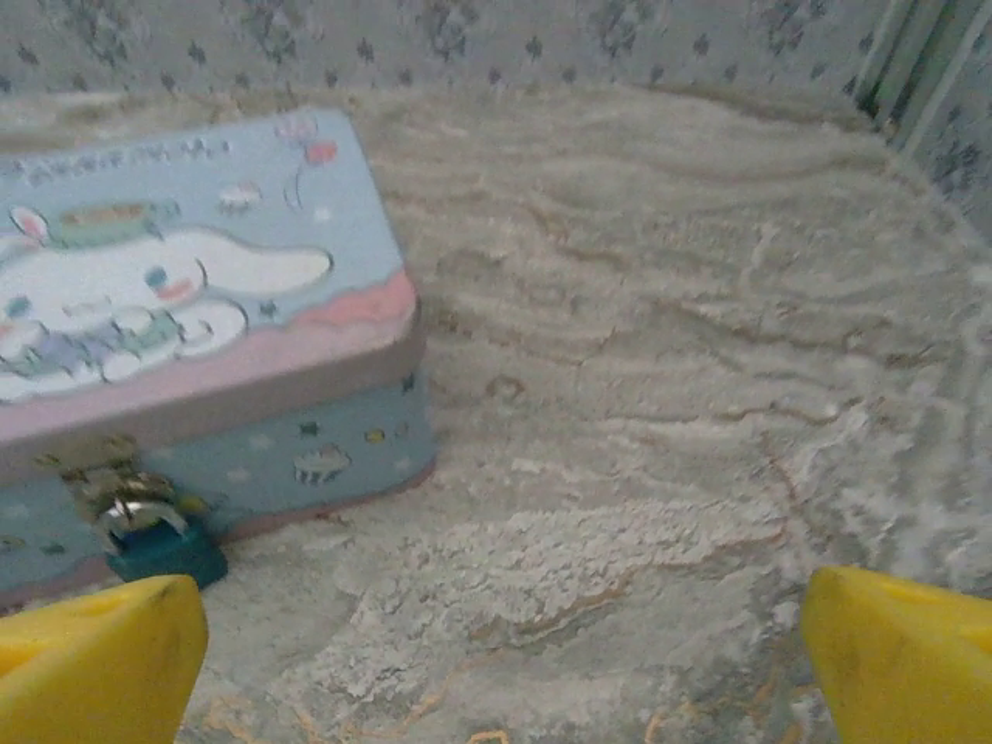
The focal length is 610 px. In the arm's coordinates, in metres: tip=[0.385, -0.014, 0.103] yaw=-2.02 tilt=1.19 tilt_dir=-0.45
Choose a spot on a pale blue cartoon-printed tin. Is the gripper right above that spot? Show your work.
Pale blue cartoon-printed tin: at (202, 295)
Going straight down, the gripper lands at: (507, 737)
Offset right in the picture ~ -0.080 m
Offset up in the picture ~ 0.089 m
Picture right, in the arm's axes = (cos(yaw), sin(yaw)) = (cos(-2.02), sin(-2.02)) = (-0.434, -0.901)
Picture up, in the arm's axes = (-sin(yaw), cos(yaw)) = (0.901, -0.434)
Move = offset right * picture right + offset up * picture up = -0.080 * (-0.434, -0.901) + 0.089 * (0.901, -0.434) = (0.115, 0.033) m
Target = tip + move = (0.385, -0.014) + (0.115, 0.033) = (0.500, 0.019) m
Length of the move = sqrt(0.115**2 + 0.033**2) = 0.120 m
Lined up (within 0.02 m)? 0.120 >= 0.02, so no
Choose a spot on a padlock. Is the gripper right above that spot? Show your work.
Padlock: at (151, 530)
Going straight down, the gripper lands at: (507, 737)
Offset right in the picture ~ -0.099 m
Offset up in the picture ~ 0.046 m
Picture right, in the arm's axes = (cos(yaw), sin(yaw)) = (cos(-2.02), sin(-2.02)) = (-0.434, -0.901)
Picture up, in the arm's axes = (-sin(yaw), cos(yaw)) = (0.901, -0.434)
Move = offset right * picture right + offset up * picture up = -0.099 * (-0.434, -0.901) + 0.046 * (0.901, -0.434) = (0.084, 0.069) m
Target = tip + move = (0.385, -0.014) + (0.084, 0.069) = (0.469, 0.055) m
Length of the move = sqrt(0.084**2 + 0.069**2) = 0.109 m
Lined up (within 0.02 m)? 0.109 >= 0.02, so no
